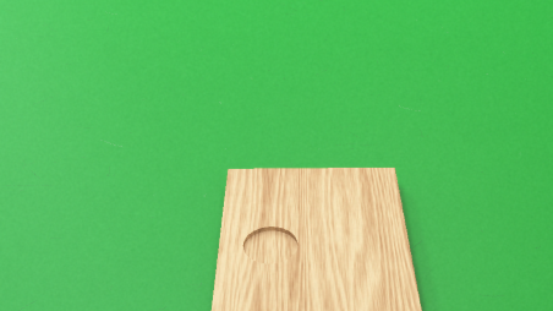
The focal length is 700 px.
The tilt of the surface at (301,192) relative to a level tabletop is 0°.
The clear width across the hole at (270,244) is 29mm.
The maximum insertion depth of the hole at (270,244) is 3mm.
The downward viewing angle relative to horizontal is 35°.
